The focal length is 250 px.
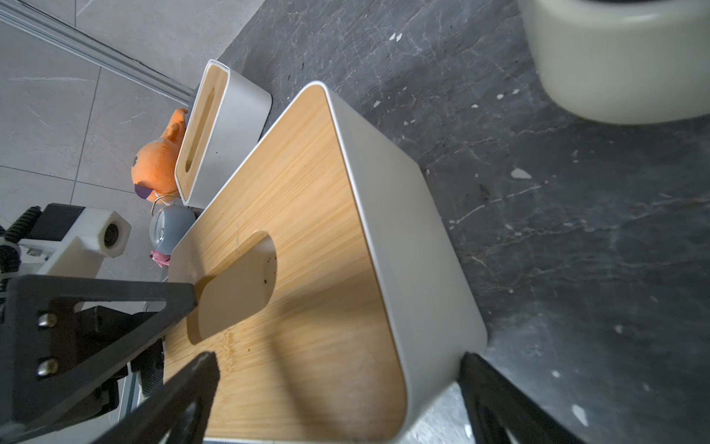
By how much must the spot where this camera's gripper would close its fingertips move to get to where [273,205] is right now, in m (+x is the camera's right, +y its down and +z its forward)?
(-0.033, -0.058, 0.023)

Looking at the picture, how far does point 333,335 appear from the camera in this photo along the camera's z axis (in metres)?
0.082

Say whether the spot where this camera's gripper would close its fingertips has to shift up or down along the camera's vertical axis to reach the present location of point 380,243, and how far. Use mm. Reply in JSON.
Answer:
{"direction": "up", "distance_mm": 44}

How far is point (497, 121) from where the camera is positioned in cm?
14.5

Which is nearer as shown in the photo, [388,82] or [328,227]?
[328,227]

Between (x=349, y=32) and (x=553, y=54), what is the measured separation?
0.721 feet

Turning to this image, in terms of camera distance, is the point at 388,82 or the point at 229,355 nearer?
the point at 229,355

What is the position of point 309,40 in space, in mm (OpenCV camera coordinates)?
(-39, -202, 296)

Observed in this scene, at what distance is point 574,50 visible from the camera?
74 mm

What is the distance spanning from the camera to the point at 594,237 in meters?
0.112

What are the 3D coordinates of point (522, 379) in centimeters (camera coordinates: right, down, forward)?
(8.8, 7.1, 12.1)

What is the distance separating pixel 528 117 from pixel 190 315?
0.231 metres

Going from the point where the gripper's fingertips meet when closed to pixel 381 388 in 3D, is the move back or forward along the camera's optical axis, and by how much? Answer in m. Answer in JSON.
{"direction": "back", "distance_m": 0.027}

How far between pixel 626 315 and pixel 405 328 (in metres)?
0.103

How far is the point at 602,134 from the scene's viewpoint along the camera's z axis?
0.375 ft

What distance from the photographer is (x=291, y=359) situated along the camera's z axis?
93mm

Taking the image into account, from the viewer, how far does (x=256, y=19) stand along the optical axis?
41.7cm

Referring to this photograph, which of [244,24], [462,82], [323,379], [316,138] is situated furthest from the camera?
[244,24]

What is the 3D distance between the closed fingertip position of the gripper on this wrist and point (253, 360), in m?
0.042

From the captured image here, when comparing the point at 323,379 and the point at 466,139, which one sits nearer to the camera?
the point at 323,379

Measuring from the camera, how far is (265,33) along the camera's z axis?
1.267 ft

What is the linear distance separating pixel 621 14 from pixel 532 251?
0.092 m

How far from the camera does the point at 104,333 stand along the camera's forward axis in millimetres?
185

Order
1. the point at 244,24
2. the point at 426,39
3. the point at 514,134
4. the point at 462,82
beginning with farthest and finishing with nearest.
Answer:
the point at 244,24, the point at 426,39, the point at 462,82, the point at 514,134

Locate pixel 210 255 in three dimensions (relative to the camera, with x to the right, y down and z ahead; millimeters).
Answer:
(-83, 20, 158)

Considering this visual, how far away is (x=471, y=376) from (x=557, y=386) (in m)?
0.059

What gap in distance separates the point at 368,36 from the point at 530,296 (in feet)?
0.757
